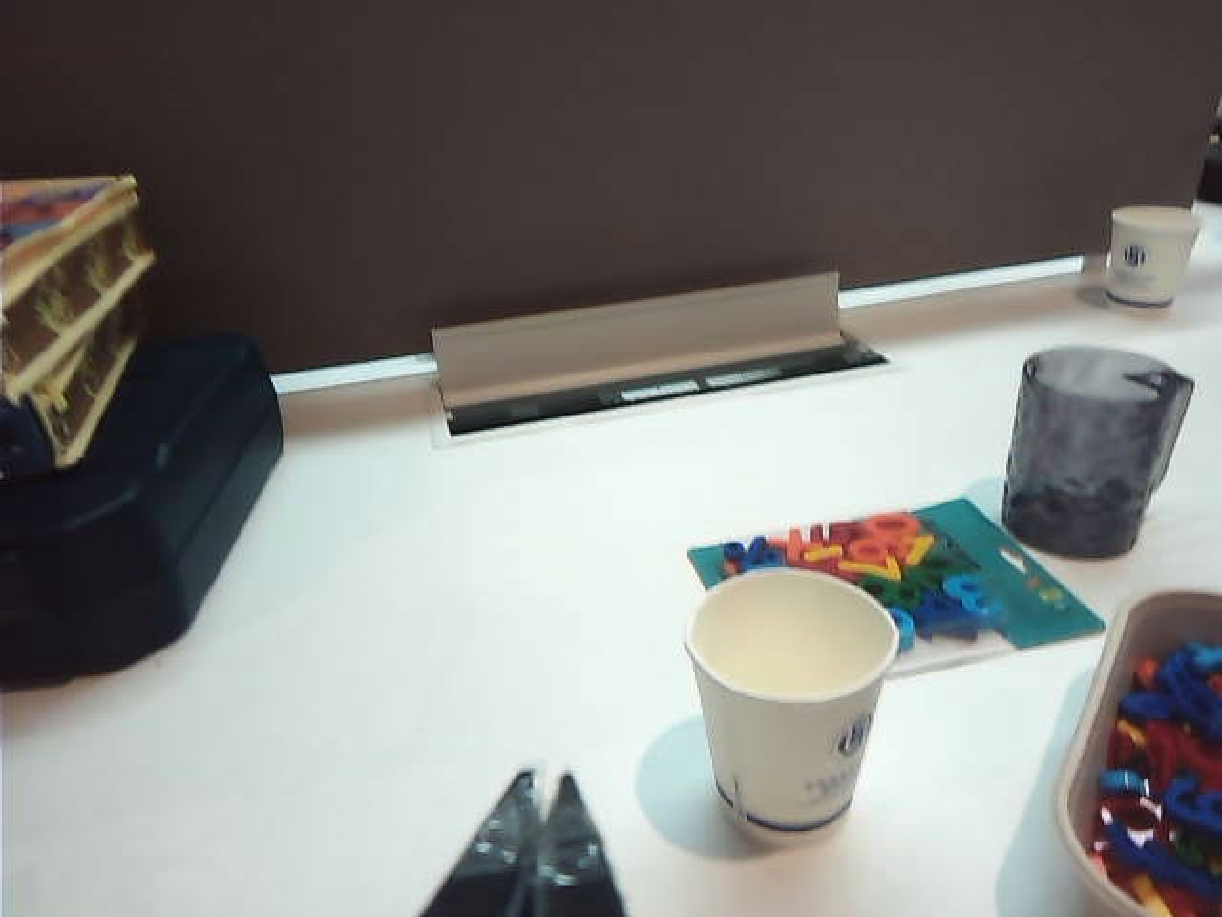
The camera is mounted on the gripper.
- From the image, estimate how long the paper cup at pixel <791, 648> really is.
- It's 9.9 cm long.
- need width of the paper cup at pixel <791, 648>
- It measures about 6.3 cm.
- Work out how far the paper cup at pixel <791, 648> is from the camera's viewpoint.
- I'd say 34.6 cm.
